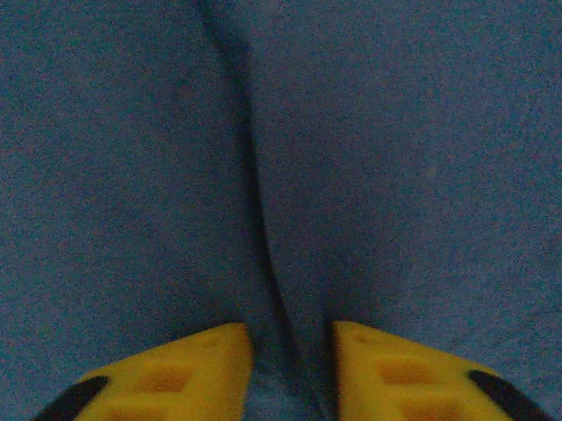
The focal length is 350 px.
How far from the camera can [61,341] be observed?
86 millimetres

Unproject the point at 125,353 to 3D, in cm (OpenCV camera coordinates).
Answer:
(-3.9, 3.6, 8.5)

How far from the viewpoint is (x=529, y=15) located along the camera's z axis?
0.241 ft

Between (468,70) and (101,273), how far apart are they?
0.315 feet

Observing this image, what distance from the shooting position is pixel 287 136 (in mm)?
73

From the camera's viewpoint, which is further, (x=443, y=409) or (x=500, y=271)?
(x=500, y=271)

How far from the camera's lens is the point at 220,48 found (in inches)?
2.85

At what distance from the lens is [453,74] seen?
0.076m

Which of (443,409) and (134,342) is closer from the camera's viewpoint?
(443,409)

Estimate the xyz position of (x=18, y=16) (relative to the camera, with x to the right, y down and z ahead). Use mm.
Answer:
(-53, -39, 68)

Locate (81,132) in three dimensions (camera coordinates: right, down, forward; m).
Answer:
(-0.044, -0.017, 0.075)

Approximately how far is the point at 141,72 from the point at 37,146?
2.8 centimetres

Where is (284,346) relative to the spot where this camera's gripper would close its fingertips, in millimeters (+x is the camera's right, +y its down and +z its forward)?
(-1, -1, -7)

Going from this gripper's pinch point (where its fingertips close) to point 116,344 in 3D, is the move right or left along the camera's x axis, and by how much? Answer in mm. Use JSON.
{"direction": "left", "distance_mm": 43}

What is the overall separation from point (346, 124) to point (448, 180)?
0.092 feet

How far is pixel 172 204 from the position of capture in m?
0.076

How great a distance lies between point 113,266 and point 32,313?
2.6cm

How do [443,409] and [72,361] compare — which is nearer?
[443,409]

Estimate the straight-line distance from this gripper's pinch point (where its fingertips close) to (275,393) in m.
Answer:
0.014

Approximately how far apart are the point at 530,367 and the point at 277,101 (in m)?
0.101

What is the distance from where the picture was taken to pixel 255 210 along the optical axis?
77 mm

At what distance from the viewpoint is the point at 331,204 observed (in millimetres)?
78

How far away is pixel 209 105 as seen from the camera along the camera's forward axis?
2.84 inches

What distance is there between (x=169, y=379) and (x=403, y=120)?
0.074m
